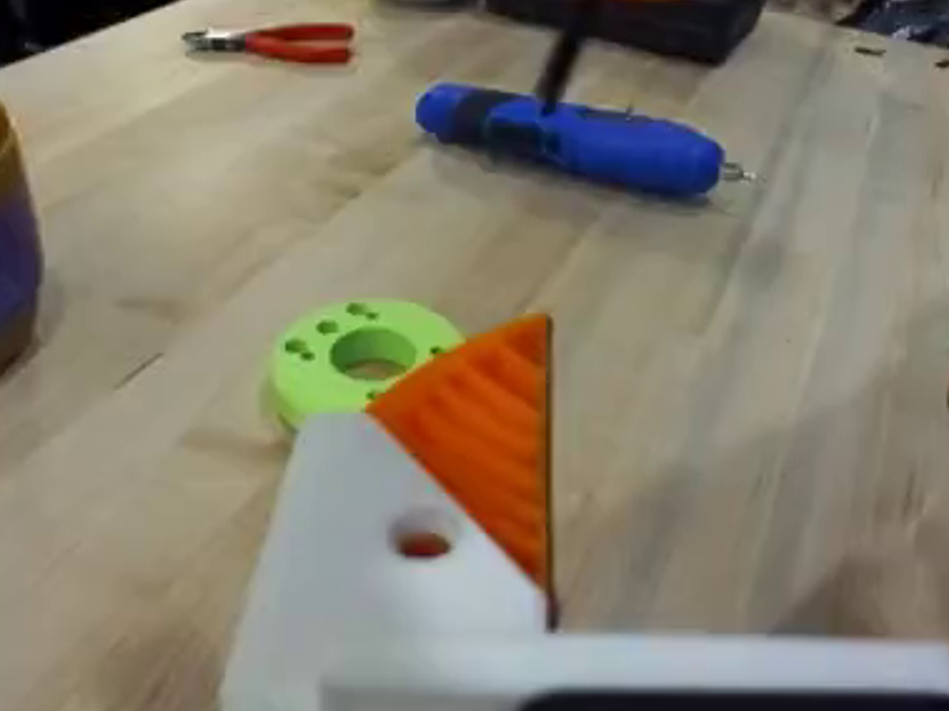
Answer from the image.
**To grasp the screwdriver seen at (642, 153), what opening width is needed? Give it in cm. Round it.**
4 cm

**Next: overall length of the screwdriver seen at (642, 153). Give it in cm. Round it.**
24 cm

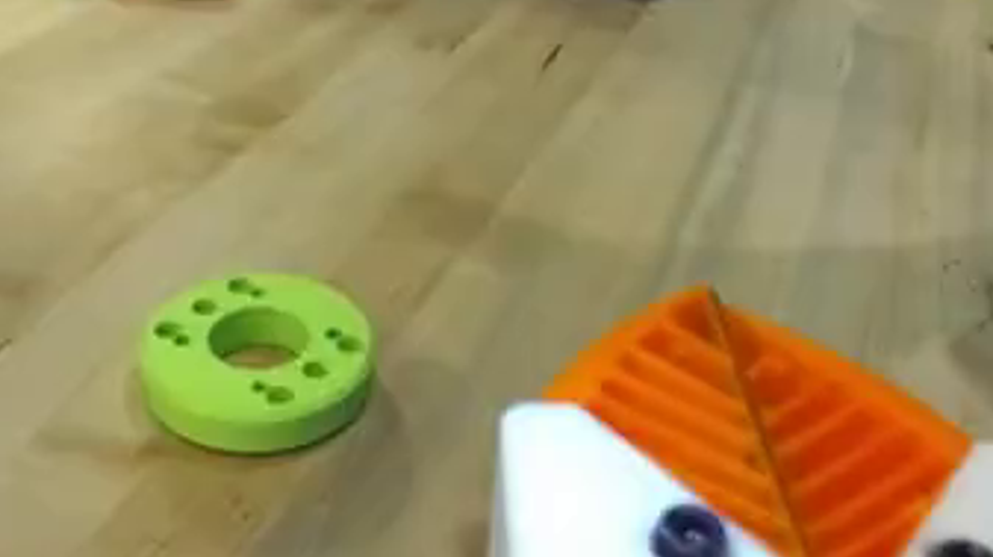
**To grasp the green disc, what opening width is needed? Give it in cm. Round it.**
9 cm

